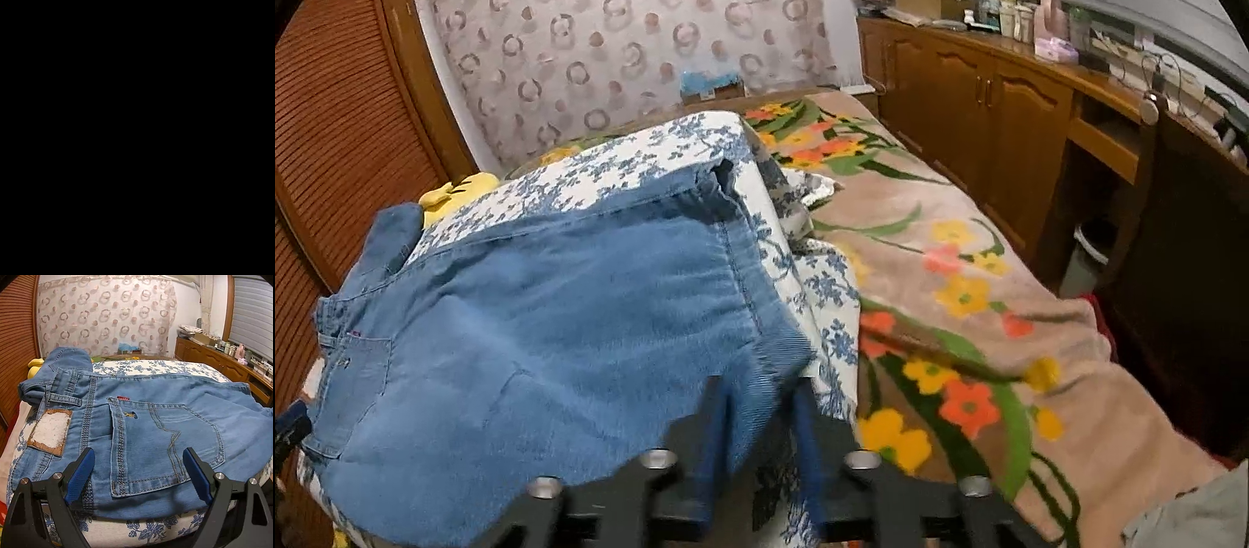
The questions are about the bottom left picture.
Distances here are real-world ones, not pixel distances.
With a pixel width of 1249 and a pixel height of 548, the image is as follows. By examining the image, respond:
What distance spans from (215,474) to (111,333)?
208.8cm

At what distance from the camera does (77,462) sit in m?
0.086

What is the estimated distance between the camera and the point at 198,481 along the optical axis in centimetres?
7.3

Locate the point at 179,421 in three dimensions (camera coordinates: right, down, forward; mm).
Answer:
(63, 15, 188)

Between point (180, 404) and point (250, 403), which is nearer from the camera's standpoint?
point (180, 404)

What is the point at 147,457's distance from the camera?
134 millimetres

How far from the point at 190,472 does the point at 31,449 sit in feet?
0.548

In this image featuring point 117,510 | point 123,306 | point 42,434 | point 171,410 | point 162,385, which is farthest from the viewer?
point 123,306

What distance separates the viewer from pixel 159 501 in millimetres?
102

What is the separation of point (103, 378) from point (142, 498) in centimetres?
19.2

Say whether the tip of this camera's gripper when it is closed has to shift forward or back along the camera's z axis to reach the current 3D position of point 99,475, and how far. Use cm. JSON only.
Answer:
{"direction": "back", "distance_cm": 2.1}

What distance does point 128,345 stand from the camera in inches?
72.53

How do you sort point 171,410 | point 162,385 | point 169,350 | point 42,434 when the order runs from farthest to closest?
point 169,350 > point 162,385 > point 171,410 > point 42,434

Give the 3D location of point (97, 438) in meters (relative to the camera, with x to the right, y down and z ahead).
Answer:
(-0.046, 0.032, 0.149)

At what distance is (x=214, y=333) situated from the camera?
156.4cm

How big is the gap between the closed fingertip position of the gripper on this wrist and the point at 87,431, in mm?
70

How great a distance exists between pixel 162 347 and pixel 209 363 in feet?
2.934

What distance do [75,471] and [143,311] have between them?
7.178 feet

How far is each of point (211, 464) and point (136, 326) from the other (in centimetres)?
211.1

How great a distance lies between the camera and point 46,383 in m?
0.200

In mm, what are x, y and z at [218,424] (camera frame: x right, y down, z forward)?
(135, 20, 185)

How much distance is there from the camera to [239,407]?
0.782 feet

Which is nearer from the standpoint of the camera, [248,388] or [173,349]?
[248,388]

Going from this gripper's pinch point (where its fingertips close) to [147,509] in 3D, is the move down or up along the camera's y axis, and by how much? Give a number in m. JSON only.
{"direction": "down", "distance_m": 0.051}

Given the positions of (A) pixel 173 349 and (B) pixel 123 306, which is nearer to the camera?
(B) pixel 123 306

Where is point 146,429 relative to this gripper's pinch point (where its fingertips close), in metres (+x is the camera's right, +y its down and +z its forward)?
(0.010, -0.017, 0.039)

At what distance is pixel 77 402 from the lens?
0.601 ft
